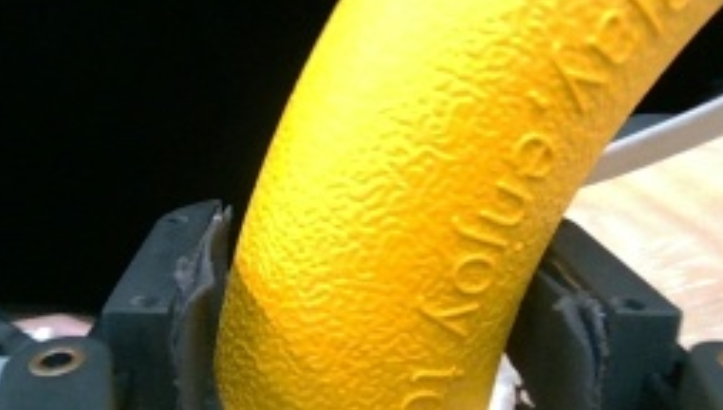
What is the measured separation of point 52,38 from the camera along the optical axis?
92.8 centimetres

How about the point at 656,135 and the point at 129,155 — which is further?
the point at 129,155

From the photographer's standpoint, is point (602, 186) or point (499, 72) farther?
point (602, 186)

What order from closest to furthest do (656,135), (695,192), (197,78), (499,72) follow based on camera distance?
1. (499,72)
2. (656,135)
3. (695,192)
4. (197,78)

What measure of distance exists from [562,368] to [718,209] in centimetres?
39.4

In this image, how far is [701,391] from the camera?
6.7 cm

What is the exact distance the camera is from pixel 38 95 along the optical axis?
0.964 metres

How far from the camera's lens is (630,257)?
0.396 metres

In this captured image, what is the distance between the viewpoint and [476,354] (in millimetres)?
80

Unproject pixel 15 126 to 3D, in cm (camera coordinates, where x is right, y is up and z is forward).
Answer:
(-57.2, 13.0, 97.6)

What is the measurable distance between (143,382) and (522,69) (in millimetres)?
57

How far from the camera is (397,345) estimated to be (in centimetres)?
7.7

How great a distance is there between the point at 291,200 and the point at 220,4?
995 mm

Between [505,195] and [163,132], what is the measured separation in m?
1.067

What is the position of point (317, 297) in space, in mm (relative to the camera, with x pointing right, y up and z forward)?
(-6, -12, 77)

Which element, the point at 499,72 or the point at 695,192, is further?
the point at 695,192

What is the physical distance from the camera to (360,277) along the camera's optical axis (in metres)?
0.075

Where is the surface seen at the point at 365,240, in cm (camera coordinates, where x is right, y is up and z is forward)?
(0.0, -0.4, 7.4)

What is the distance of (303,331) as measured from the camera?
3.07 inches

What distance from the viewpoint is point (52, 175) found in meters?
1.041

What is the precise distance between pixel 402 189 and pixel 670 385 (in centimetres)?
3.8

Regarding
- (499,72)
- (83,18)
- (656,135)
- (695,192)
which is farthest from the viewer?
(83,18)
